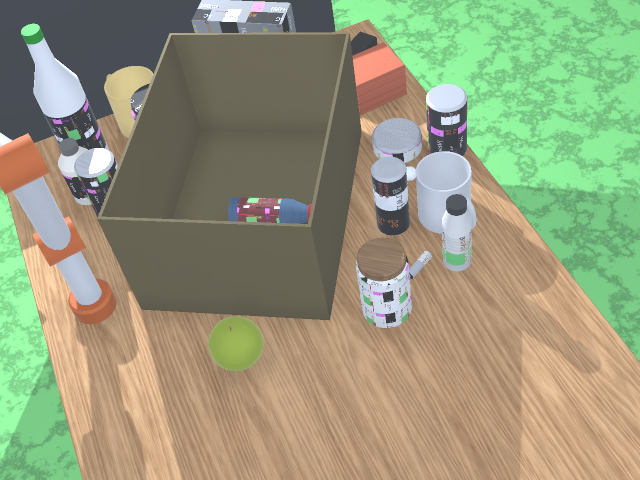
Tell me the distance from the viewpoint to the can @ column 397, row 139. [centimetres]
about 152 cm

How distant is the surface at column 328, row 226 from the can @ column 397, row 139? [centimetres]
about 29 cm

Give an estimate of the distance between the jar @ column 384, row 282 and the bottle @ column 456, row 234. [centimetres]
about 15 cm

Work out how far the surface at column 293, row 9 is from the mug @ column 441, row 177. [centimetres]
about 74 cm

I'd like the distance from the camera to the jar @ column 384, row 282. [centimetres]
about 124 cm

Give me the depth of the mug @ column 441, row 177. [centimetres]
about 144 cm

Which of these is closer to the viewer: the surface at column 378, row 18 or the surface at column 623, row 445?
the surface at column 623, row 445

